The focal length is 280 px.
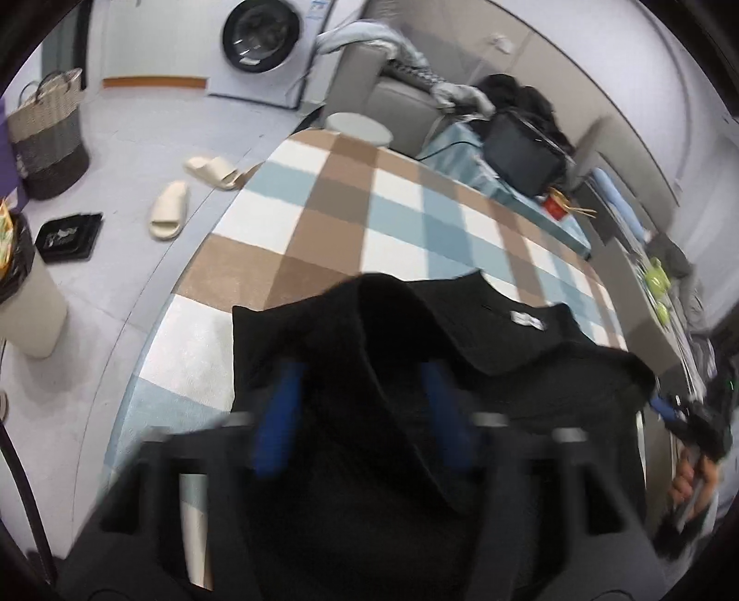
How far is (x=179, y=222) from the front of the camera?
81.0 centimetres

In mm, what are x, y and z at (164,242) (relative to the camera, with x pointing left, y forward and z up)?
(657, 781, 170)

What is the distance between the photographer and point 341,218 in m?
0.316

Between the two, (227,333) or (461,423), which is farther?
(227,333)

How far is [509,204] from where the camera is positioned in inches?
34.39

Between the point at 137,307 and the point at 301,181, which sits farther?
the point at 137,307

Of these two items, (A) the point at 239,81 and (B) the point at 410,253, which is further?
(A) the point at 239,81

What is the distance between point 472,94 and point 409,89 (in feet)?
1.141

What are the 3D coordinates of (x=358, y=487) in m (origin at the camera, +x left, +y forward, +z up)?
(0.002, 0.144, -0.117)

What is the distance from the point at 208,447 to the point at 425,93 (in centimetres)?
177.1

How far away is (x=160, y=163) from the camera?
96.7 cm

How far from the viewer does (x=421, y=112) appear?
4.120ft

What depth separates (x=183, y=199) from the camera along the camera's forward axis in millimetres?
861

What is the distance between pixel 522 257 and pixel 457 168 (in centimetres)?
80.4

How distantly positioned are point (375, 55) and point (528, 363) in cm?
147.5

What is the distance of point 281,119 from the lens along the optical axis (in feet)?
4.839

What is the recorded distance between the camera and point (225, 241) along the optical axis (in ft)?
0.804
